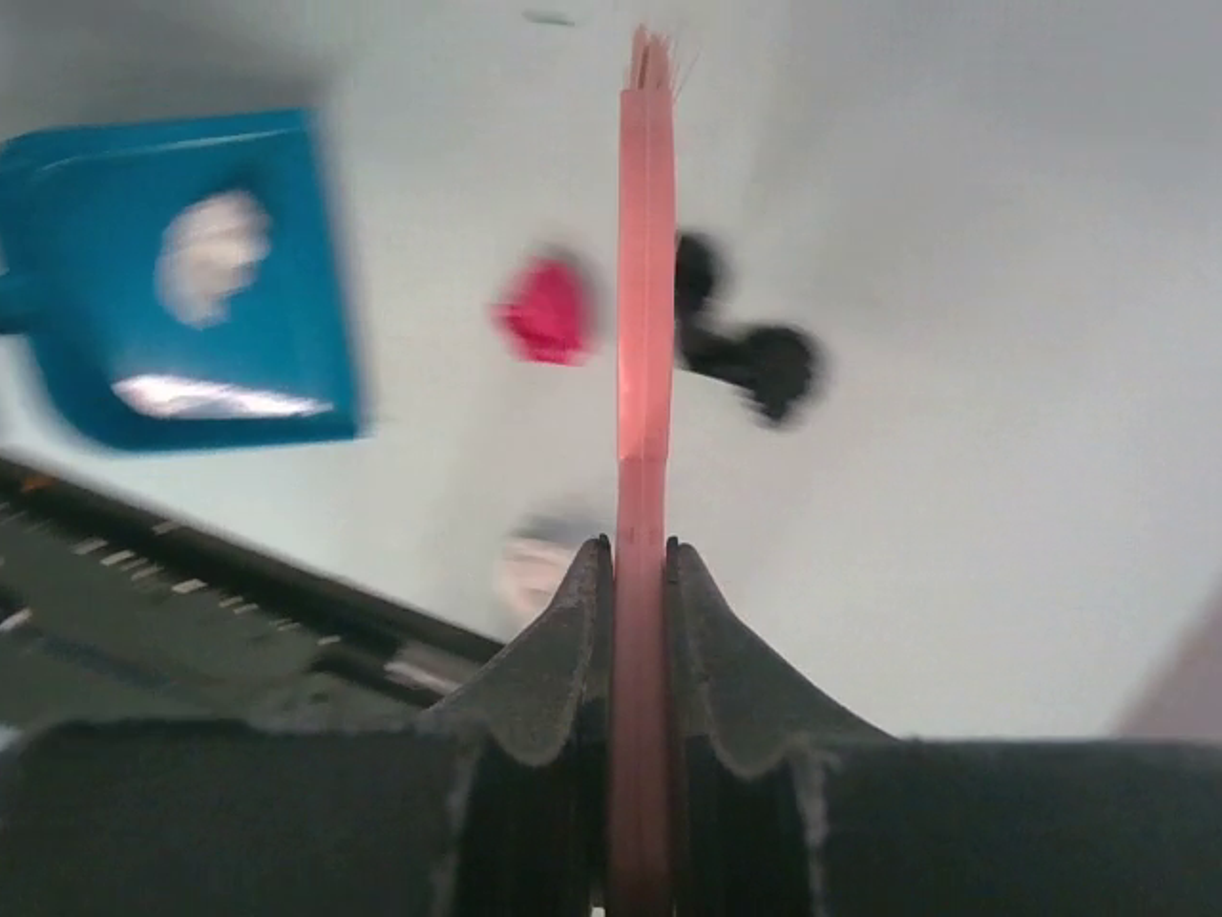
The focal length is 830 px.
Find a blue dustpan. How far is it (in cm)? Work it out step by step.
Position in the image: (168, 287)
Opposite edges: (145, 126), (171, 447)
Apparent span = sqrt((171 - 145)**2 + (447 - 126)**2) = 322 px
Real span ~ 12.8 cm
Distance = focal length * real span / apparent span = 830 * 12.8 / 322 = 33.0 cm
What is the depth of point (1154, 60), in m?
0.296
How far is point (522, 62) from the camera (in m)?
0.299
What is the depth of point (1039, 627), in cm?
37.8
